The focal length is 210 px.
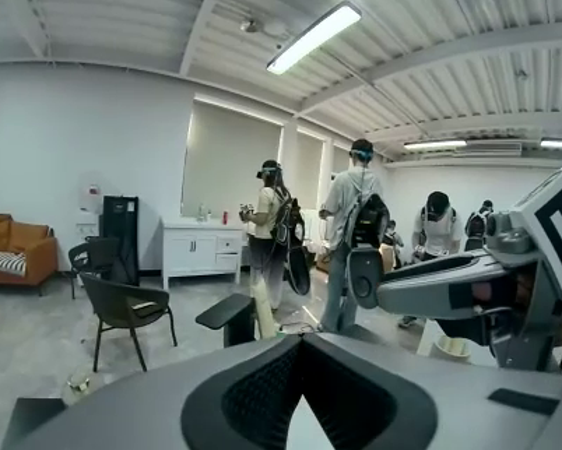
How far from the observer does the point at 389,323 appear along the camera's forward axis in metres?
1.993

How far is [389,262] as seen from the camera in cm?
303.5

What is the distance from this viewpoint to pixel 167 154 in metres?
2.569

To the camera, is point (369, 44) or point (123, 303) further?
point (369, 44)

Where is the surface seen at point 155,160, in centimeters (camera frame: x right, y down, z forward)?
(-162.6, -84.8, 250.1)

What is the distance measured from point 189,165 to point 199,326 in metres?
2.139

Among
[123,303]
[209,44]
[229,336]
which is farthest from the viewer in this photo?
[209,44]

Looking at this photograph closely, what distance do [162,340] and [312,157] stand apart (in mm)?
3748

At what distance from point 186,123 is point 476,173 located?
17.303 ft

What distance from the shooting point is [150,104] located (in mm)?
2336

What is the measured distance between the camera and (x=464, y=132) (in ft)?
9.593

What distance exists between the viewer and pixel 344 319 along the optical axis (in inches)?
66.93

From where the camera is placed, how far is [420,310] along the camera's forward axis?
0.133 meters

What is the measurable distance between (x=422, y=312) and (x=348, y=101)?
3.680 metres

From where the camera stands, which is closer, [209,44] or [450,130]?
[209,44]

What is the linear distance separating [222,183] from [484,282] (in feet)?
10.663

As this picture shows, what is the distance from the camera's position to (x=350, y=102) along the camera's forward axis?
306.2 centimetres

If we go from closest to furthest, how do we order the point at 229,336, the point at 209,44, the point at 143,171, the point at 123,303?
1. the point at 229,336
2. the point at 123,303
3. the point at 209,44
4. the point at 143,171

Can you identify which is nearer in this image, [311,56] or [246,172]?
[311,56]

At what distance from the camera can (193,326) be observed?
65.99 inches

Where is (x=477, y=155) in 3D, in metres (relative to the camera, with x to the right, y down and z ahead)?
(3.784, -1.397, 3.063)

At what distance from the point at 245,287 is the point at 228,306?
2.515 m

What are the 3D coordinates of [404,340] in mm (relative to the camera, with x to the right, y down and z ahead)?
(1176, 1107, 1672)
